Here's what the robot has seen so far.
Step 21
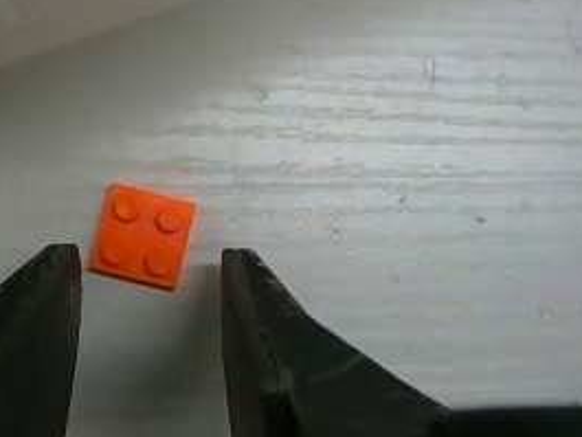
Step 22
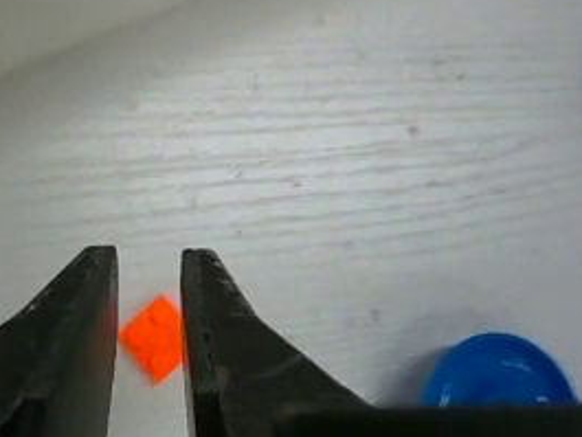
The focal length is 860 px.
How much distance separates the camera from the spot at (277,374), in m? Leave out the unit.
0.091
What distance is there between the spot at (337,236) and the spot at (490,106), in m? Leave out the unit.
0.058
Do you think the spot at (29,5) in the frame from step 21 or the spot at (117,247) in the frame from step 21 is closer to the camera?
spot at (29,5) in the frame from step 21
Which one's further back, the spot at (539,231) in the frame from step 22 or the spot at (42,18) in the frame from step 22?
spot at (539,231) in the frame from step 22
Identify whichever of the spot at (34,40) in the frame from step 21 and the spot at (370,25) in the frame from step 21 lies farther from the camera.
spot at (370,25) in the frame from step 21
